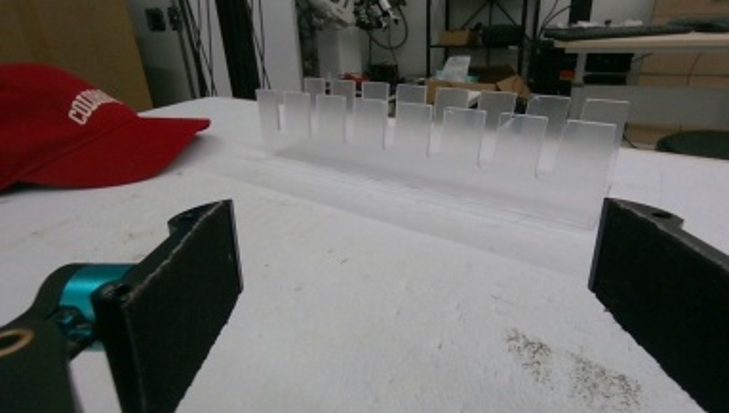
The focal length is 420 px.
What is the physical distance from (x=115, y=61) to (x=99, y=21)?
15.8 centimetres

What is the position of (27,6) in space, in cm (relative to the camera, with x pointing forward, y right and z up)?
(147.3, -119.5, 71.0)

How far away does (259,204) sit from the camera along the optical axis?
0.31 metres

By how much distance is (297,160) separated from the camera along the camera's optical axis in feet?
1.28

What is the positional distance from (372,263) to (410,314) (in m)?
0.05

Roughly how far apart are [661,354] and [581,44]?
4.654 feet

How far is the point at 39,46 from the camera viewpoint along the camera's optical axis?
5.005ft

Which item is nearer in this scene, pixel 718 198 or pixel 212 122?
pixel 718 198

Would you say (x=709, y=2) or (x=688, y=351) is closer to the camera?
(x=688, y=351)

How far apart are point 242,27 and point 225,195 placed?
4.363ft

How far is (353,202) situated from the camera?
30.7 centimetres

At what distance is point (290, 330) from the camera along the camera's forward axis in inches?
7.54

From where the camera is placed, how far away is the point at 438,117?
289mm

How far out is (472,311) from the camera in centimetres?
19.5

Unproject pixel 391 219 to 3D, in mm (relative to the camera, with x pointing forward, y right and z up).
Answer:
(280, 18, -9)

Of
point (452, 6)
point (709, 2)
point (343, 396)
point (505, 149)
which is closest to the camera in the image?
point (343, 396)

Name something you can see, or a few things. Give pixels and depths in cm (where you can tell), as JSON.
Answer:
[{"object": "clear slotted rack", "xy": [438, 132]}, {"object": "cap", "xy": [52, 120], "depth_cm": 37.6}]

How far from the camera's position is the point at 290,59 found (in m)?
2.43
